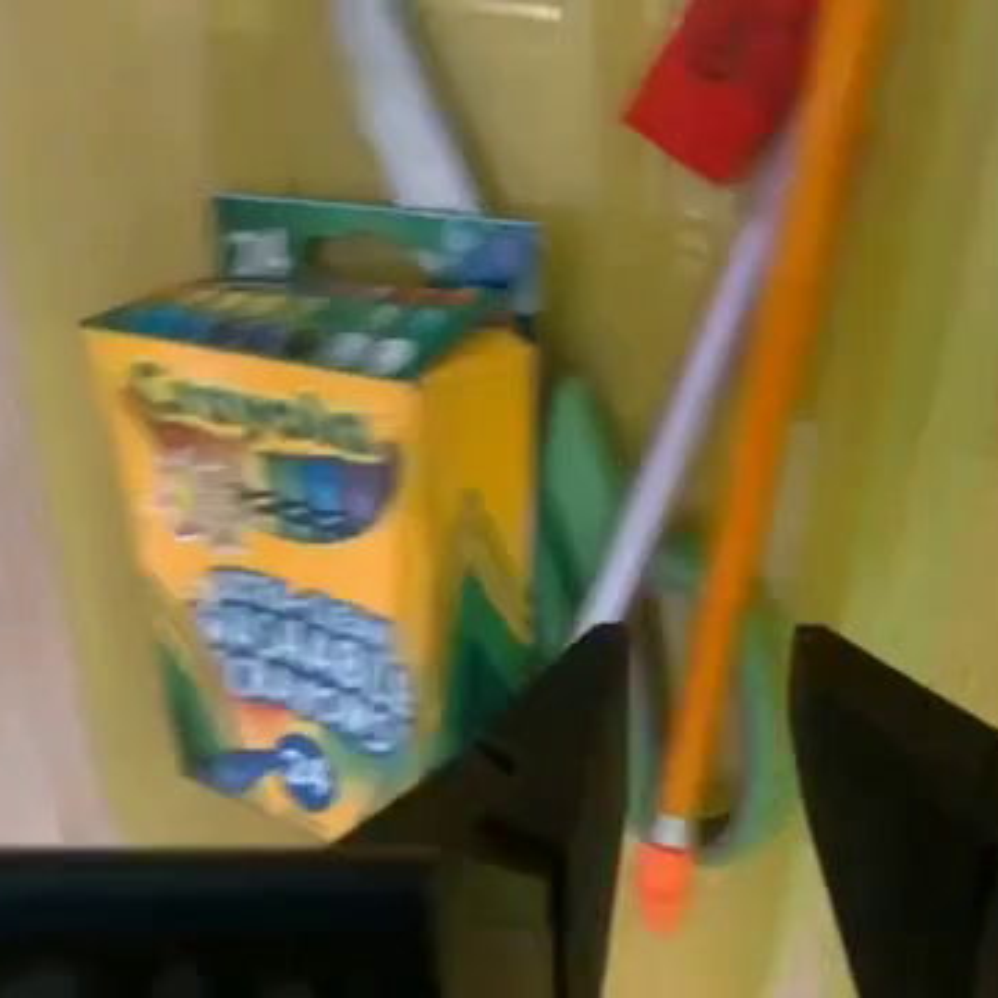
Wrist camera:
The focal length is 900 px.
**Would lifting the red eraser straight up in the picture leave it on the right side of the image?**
yes

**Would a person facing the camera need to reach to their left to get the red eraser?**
yes

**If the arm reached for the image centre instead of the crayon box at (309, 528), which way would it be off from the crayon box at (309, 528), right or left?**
right

